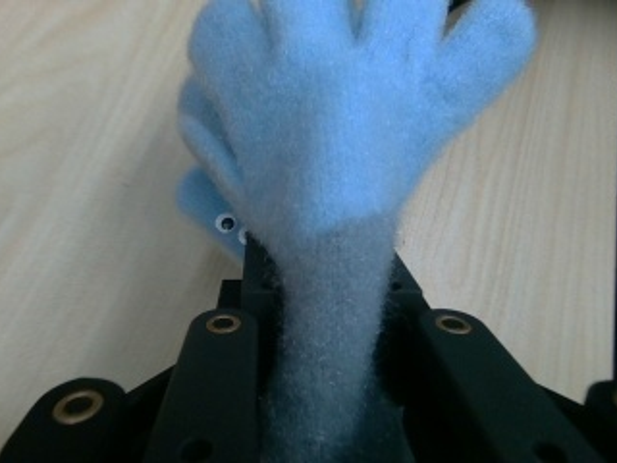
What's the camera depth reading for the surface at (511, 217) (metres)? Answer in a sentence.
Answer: I'd estimate 0.188 meters.
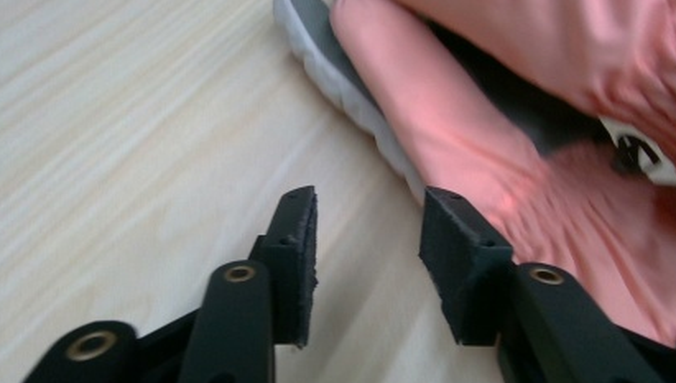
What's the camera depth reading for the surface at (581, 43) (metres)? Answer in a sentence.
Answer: I'd estimate 0.120 meters.
